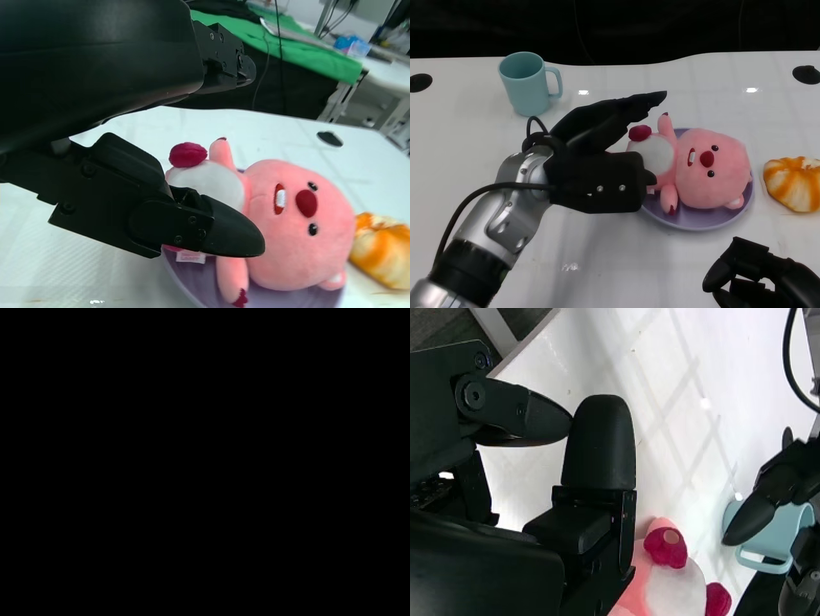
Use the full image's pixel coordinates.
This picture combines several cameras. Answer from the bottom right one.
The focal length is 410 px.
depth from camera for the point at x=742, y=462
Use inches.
25.7 inches.

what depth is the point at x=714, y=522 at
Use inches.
23.3 inches.

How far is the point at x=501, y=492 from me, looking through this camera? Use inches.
11.8 inches.

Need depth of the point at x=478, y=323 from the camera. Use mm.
1079 millimeters.

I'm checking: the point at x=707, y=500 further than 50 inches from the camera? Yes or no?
No.

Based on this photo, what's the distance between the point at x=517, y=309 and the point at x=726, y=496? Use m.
0.865 meters.

